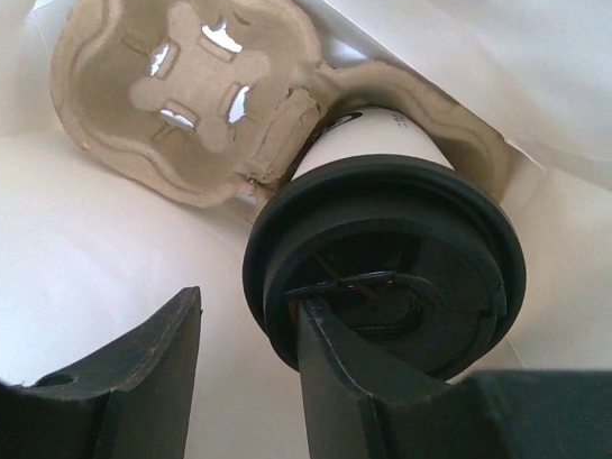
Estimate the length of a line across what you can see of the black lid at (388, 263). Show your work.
Actual span ~ 9.0 cm
Opposite edges: (246, 253), (524, 274)
Apparent span = sqrt((524 - 246)**2 + (274 - 253)**2) = 279 px
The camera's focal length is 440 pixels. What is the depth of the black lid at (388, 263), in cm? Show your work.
Distance from the camera = focal length * actual span / apparent span = 440 * 9.0 / 279 = 14.2 cm
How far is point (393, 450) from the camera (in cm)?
5.4
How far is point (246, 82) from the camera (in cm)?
22.5
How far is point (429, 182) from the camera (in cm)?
13.5
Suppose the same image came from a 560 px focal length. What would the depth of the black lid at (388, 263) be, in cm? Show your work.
Distance from the camera = focal length * actual span / apparent span = 560 * 9.0 / 279 = 18.1 cm
